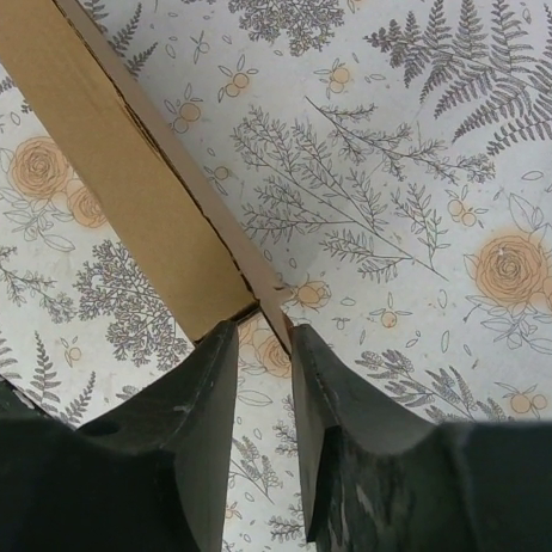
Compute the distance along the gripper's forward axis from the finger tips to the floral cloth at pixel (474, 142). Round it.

17cm

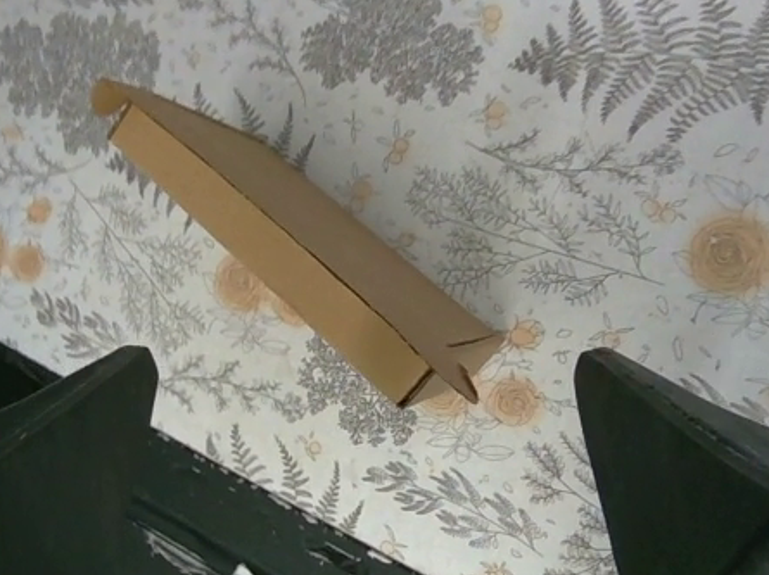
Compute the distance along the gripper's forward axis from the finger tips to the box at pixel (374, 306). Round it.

11cm

